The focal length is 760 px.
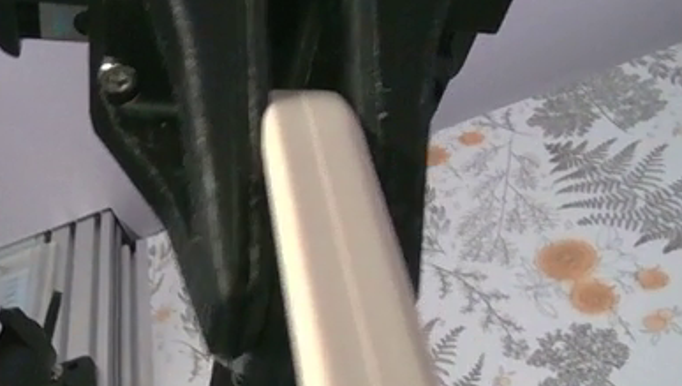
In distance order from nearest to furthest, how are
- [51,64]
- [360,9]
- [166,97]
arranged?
[360,9] < [166,97] < [51,64]

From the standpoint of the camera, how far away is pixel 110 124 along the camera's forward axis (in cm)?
13.2

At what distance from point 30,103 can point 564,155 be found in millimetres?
482

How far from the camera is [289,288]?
67 mm

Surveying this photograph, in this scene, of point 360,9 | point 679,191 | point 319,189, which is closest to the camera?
point 319,189

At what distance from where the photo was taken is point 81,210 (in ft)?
2.564

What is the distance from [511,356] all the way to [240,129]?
18.78 inches

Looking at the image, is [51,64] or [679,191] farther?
[51,64]

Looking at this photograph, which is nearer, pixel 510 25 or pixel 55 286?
pixel 55 286

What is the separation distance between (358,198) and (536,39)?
0.743 metres

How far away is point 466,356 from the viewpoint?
0.540 meters

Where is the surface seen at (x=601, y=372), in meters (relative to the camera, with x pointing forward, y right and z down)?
(0.507, 0.162, 0.115)

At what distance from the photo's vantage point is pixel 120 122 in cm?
12.9

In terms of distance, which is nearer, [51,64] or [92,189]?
[51,64]

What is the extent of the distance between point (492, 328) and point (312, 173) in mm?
497

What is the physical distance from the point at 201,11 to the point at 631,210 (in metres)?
0.568

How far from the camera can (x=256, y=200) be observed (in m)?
0.084

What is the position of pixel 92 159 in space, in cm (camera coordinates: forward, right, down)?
(75.0, -25.4, -3.6)

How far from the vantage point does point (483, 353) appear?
538mm

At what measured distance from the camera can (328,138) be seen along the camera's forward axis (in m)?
0.081

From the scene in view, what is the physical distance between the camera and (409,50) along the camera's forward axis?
0.095 metres

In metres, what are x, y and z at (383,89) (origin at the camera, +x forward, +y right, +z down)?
(0.093, 0.004, -0.012)
